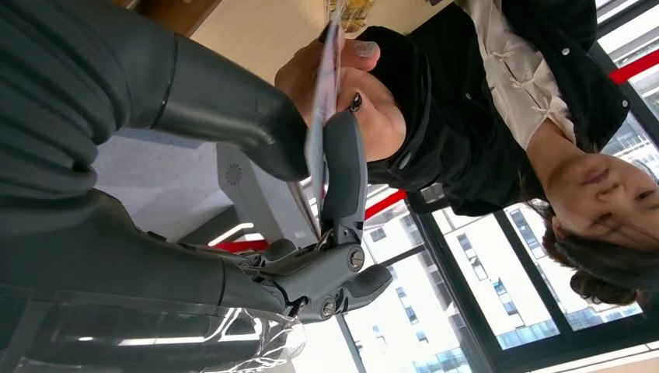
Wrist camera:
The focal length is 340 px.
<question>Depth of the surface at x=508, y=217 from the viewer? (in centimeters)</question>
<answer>approx. 320.9 centimeters</answer>
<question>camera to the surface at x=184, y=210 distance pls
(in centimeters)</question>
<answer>approx. 280.6 centimeters</answer>
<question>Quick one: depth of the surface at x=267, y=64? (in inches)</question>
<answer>approx. 19.5 inches</answer>
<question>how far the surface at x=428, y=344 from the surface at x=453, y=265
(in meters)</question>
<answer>approx. 0.889 meters</answer>
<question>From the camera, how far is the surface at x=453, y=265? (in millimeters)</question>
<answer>approx. 3325 millimeters</answer>
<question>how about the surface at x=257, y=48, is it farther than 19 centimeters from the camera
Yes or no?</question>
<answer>yes</answer>
